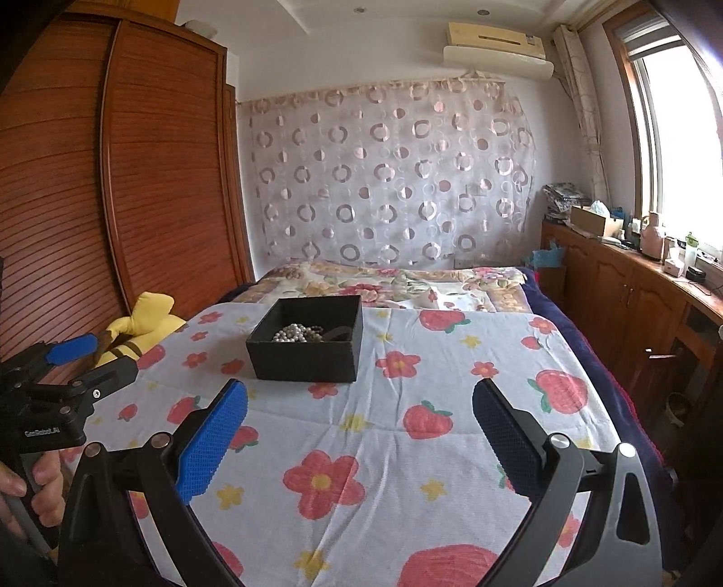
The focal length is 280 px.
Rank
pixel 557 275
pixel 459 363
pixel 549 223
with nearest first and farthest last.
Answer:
pixel 459 363 < pixel 557 275 < pixel 549 223

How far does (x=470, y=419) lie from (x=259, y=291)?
3.924ft

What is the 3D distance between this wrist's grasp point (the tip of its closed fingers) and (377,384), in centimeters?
19.1

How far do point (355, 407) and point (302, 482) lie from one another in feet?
0.335

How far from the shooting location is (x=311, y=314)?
0.418 metres

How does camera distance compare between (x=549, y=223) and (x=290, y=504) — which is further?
(x=549, y=223)

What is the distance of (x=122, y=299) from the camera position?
0.694 meters

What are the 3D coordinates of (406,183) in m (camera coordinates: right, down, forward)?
(0.347, -0.913, 1.933)

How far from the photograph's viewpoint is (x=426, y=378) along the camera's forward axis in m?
0.312

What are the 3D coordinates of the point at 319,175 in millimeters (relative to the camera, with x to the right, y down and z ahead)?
(-322, -1016, 2009)

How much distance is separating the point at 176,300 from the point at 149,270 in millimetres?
189

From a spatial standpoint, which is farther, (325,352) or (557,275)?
(557,275)

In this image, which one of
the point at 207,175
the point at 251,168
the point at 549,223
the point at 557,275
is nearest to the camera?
the point at 207,175

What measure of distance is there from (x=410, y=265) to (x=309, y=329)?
6.240 feet

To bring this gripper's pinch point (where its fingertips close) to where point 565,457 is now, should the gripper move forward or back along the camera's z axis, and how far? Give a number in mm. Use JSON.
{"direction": "back", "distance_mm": 78}

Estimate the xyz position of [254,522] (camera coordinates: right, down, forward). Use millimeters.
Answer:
(-83, 172, 157)

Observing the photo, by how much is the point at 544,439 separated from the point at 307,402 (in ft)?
0.869

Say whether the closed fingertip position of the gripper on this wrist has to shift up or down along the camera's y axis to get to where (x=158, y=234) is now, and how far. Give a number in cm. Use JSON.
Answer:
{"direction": "up", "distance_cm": 30.5}

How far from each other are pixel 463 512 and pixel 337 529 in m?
0.096

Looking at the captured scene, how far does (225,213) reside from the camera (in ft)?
4.082

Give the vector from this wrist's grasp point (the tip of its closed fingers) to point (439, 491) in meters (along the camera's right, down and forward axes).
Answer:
(0.062, 0.113, 0.050)

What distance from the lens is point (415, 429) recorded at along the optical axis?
0.245 m

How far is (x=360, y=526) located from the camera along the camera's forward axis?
0.158 meters

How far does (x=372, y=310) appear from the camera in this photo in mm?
485

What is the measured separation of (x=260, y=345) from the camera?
30.3 centimetres

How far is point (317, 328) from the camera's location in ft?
1.388

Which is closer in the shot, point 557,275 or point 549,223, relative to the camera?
point 557,275
